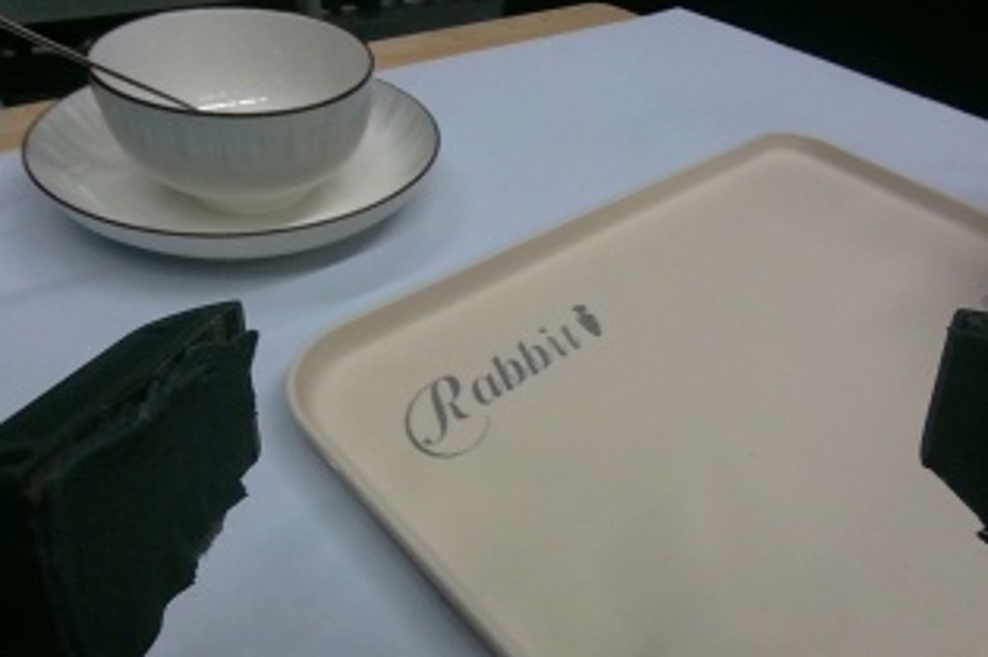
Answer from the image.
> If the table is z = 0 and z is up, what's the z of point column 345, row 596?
0.000 m
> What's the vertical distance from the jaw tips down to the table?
0.110 m
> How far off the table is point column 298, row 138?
0.057 m
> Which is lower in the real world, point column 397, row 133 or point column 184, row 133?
point column 397, row 133
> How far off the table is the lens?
0.186 m
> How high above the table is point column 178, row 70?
0.054 m
